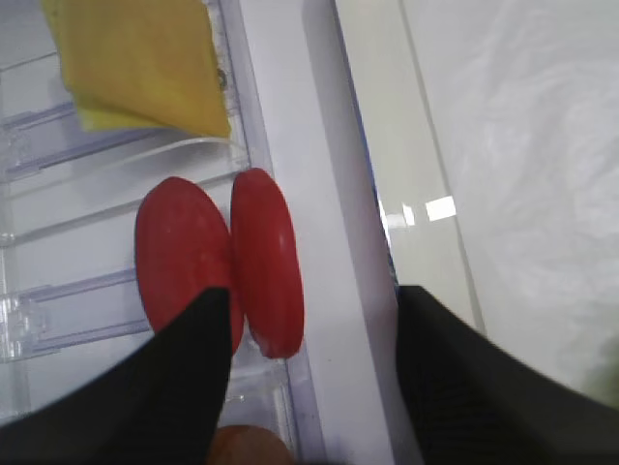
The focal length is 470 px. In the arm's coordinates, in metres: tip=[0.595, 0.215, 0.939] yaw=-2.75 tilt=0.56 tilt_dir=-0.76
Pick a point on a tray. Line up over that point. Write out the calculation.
Tray: at (410, 145)
Going straight down, the gripper lands at: (368, 297)
Error right in the image ≈ 0.023 m
Error up in the image ≈ 0.074 m
Image right, in the arm's axes = (cos(yaw), sin(yaw)) = (cos(-2.75), sin(-2.75)) = (-0.924, -0.382)
Image up, in the arm's axes = (-sin(yaw), cos(yaw)) = (0.382, -0.924)
Move = error right × image right + error up × image up = 0.023 × (-0.924, -0.382) + 0.074 × (0.382, -0.924) = (0.007, -0.077) m
Goal = tip + move = (0.595, 0.215) + (0.007, -0.077) = (0.602, 0.138) m
Length of the move = √(0.007² + (-0.077)²) = 0.077 m
Already lined up (within 0.02 m)? 0.077 ≥ 0.02, so no
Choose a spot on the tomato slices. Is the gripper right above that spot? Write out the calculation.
Tomato slices: at (263, 260)
Going straight down, the gripper lands at: (368, 297)
Error right in the image ≈ -0.032 m
Error up in the image ≈ 0.017 m
Image right, in the arm's axes = (cos(yaw), sin(yaw)) = (cos(-2.75), sin(-2.75)) = (-0.924, -0.382)
Image up, in the arm's axes = (-sin(yaw), cos(yaw)) = (0.382, -0.924)
Move = error right × image right + error up × image up = -0.032 × (-0.924, -0.382) + 0.017 × (0.382, -0.924) = (0.036, -0.003) m
Goal = tip + move = (0.595, 0.215) + (0.036, -0.003) = (0.631, 0.212) m
Length of the move = √(0.036² + (-0.003)²) = 0.036 m
Lined up (within 0.02 m)? 0.036 ≥ 0.02, so no
